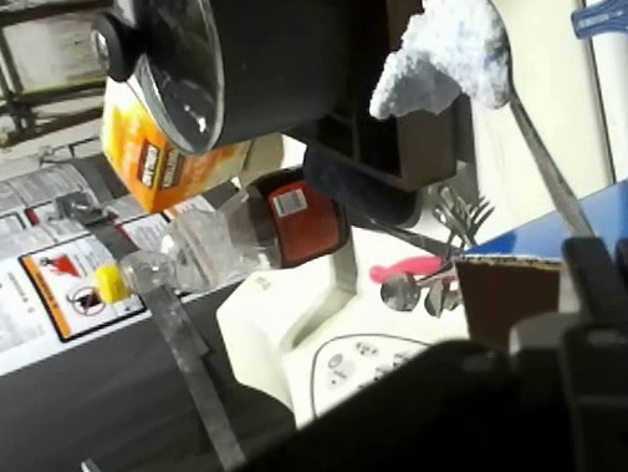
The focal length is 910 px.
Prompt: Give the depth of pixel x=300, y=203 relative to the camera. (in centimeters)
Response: I'd estimate 92.1 cm.

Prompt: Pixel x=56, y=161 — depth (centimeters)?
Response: Around 216.0 cm.

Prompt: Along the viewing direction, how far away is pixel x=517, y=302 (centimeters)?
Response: It's 32.9 cm away.

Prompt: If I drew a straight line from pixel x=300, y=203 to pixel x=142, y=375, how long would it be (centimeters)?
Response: Roughly 47.1 cm.

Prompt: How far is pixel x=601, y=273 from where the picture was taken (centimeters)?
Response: Estimated at 14.6 cm.

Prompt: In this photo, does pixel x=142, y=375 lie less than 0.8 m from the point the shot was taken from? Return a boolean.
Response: false

